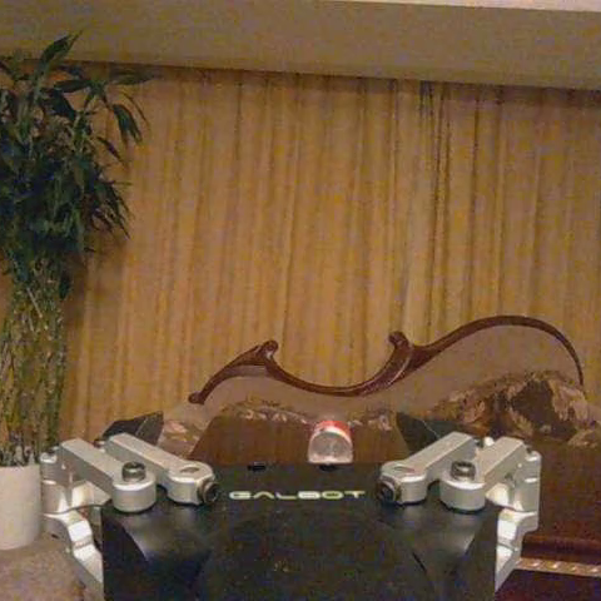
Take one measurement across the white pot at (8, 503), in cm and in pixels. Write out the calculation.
Physical span ~ 33.9 cm
Endpoints: (8, 467), (8, 549)
Apparent span = 549 - 467 = 82 px
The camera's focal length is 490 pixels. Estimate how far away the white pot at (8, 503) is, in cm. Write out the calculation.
Distance from the camera = focal length * physical span / apparent span = 490 * 33.9 / 82 = 202.6 cm
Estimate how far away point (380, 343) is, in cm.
263.8
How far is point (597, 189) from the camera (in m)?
2.629
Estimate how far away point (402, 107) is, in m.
2.654
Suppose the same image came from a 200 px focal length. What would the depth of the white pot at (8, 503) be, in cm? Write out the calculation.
Distance from the camera = focal length * physical span / apparent span = 200 * 33.9 / 82 = 82.7 cm
